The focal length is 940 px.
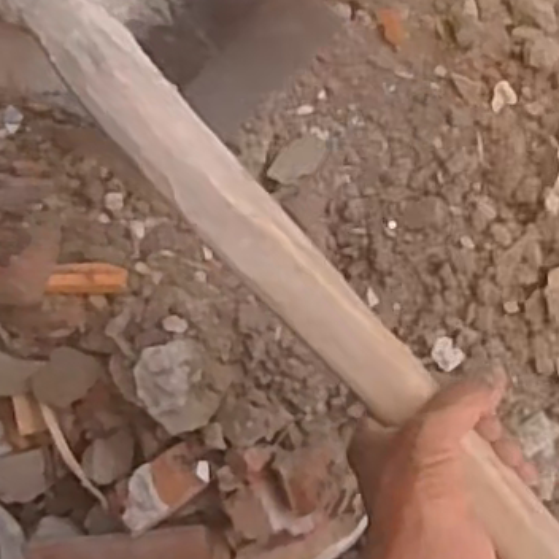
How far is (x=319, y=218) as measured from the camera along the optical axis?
842mm

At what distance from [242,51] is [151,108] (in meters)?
0.227

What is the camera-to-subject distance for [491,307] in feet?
2.634

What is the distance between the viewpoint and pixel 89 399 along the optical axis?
92.4cm

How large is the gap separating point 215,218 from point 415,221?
37.6 cm

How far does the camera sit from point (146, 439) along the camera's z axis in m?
0.915

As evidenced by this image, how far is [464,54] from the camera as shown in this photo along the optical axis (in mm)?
824

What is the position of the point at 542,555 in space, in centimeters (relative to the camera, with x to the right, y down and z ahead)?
(13.2, 13.9, 46.3)

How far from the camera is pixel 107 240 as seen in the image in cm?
83.0

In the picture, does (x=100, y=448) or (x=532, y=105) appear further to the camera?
(x=100, y=448)

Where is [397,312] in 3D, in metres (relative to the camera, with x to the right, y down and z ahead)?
(0.103, 0.028, 0.815)

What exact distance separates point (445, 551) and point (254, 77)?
0.400 metres

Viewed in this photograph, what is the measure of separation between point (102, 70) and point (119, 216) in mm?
363

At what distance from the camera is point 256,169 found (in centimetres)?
82.2

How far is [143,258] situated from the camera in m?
0.835

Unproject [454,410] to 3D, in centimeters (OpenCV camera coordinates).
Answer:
(8.7, 6.5, 46.2)

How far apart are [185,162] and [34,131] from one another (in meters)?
0.383

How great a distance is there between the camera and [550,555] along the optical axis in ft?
1.521

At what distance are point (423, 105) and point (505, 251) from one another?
0.511 feet
